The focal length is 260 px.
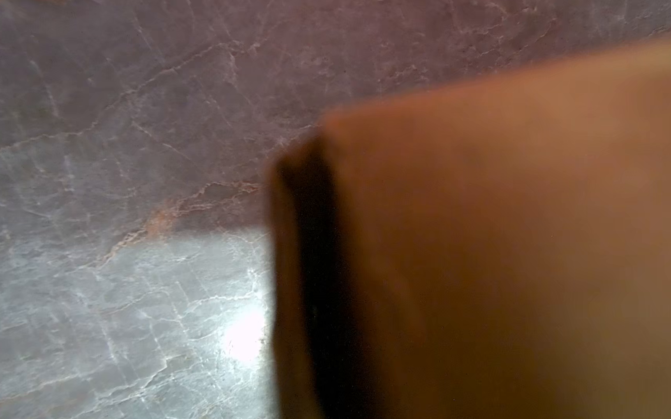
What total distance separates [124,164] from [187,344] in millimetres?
94

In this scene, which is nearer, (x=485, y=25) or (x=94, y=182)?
(x=94, y=182)

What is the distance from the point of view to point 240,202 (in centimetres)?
13.9

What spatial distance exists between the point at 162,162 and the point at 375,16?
13.2cm

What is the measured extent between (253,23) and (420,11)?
9.2 centimetres

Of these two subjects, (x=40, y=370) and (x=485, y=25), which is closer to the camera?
(x=40, y=370)

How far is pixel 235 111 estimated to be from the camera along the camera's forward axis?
132mm

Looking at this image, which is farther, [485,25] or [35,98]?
[485,25]

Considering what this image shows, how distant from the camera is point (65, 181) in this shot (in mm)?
116

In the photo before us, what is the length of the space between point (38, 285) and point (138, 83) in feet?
0.336

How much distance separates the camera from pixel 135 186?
0.408 ft

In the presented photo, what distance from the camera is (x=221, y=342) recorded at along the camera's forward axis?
0.482 ft

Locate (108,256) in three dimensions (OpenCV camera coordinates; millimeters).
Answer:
(-113, 22, 125)

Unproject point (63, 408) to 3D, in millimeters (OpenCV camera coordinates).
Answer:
(-142, 97, 129)

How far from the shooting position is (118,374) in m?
0.134

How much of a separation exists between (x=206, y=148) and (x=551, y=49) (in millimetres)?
221

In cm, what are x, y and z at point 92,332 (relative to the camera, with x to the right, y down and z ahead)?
(-12.5, 5.9, 12.8)

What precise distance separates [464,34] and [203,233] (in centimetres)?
18.3

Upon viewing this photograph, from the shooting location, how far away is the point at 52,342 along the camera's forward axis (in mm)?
124

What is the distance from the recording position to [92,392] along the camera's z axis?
0.432 feet

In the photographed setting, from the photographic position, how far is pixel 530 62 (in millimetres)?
176
